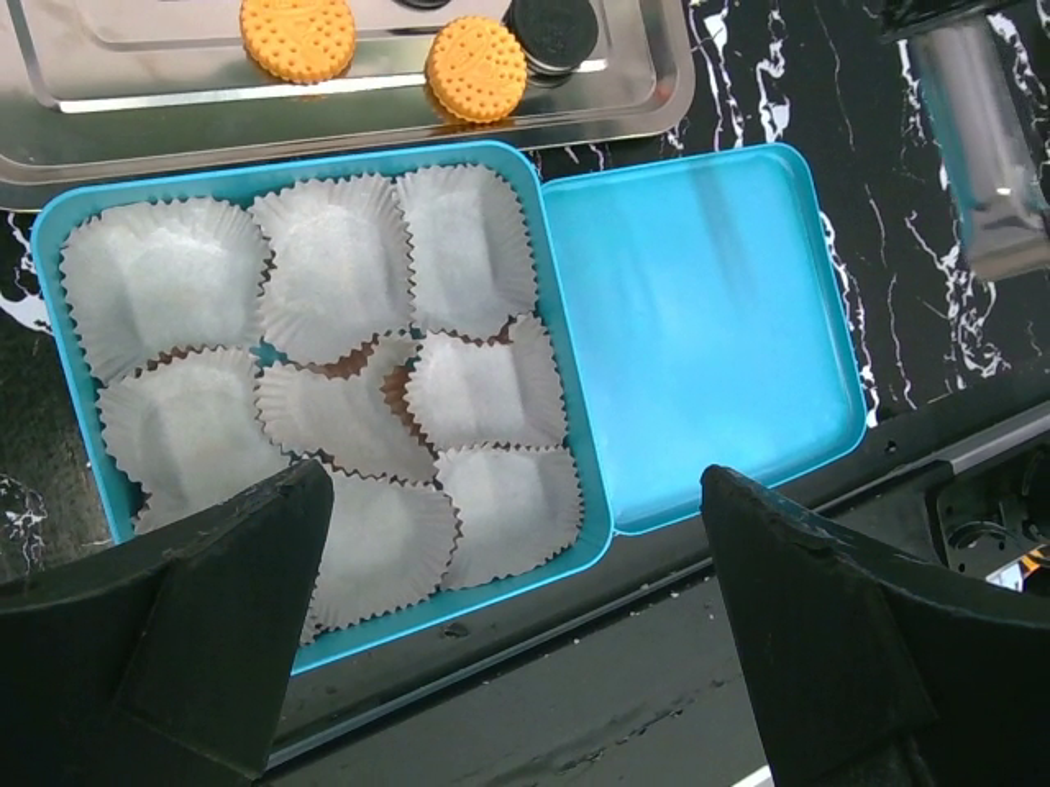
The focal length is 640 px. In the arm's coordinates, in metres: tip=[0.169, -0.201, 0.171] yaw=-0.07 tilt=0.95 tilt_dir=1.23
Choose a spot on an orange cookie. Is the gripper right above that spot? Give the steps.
Orange cookie: pixel (301, 40)
Going straight down, the gripper lands at: (413, 452)
Error right in the picture ≈ -0.051 m
Error up in the picture ≈ 0.178 m
Picture right, in the arm's axes = (cos(yaw), sin(yaw)) = (cos(-0.07), sin(-0.07)) = (0.998, -0.070)
Picture up, in the arm's axes = (-sin(yaw), cos(yaw)) = (0.070, 0.998)
Move = error right · picture right + error up · picture up = -0.051 · (0.998, -0.070) + 0.178 · (0.070, 0.998) = (-0.038, 0.181) m
Goal = tip + move = (0.169, -0.201) + (-0.038, 0.181) = (0.131, -0.020) m
Length of the move = √((-0.038)² + 0.181²) = 0.185 m
Lined up (within 0.02 m)? 0.185 ≥ 0.02, so no
